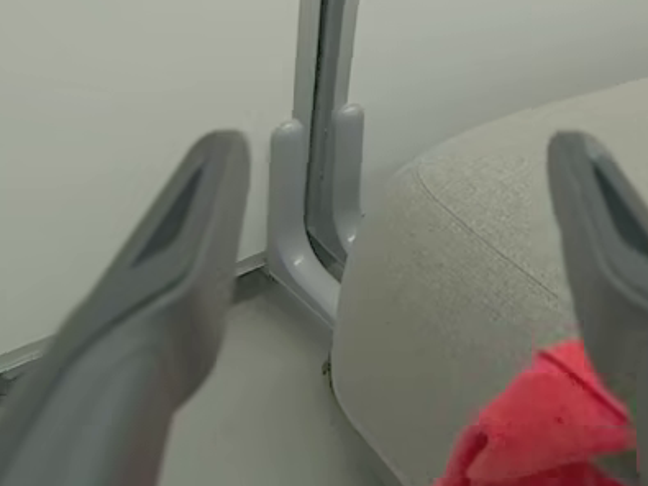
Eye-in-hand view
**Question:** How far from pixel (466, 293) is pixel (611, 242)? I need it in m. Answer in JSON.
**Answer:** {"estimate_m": 0.463}

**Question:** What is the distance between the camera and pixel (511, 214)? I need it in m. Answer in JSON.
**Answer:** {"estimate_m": 0.546}

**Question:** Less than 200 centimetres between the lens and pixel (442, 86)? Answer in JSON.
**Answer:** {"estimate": true}

